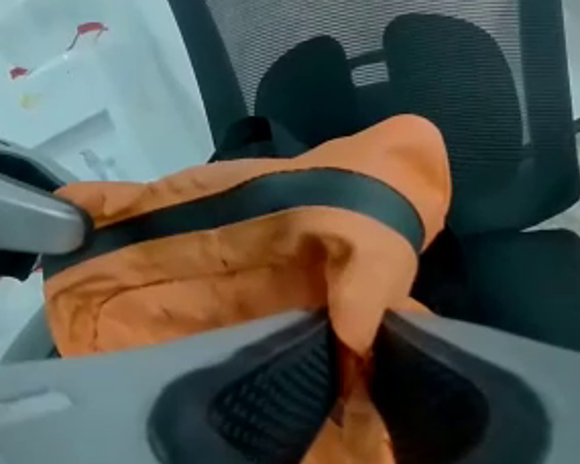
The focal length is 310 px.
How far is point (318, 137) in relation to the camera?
36.2 centimetres

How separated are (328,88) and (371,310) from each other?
11.66 inches

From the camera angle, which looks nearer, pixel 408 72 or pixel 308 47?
pixel 408 72

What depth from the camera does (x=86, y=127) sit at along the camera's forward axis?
19.47 inches

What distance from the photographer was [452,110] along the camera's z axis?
28.7 centimetres

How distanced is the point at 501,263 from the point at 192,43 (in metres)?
0.505

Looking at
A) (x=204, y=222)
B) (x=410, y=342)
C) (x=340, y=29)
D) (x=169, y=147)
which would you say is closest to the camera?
(x=410, y=342)

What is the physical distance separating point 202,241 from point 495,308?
31.5cm

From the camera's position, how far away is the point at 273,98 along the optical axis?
362 mm

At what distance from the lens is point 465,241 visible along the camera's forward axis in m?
0.387

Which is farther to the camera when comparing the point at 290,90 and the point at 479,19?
the point at 290,90

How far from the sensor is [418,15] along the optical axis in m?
0.251

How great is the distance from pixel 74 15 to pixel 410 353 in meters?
0.734

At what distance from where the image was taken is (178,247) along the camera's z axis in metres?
0.159

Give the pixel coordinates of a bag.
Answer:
[243, 235]

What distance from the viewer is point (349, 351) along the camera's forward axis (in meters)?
0.110

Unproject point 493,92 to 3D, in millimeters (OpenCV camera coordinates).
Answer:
(217, -142, 259)

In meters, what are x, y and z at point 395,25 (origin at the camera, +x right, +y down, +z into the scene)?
(0.109, -0.219, 0.266)
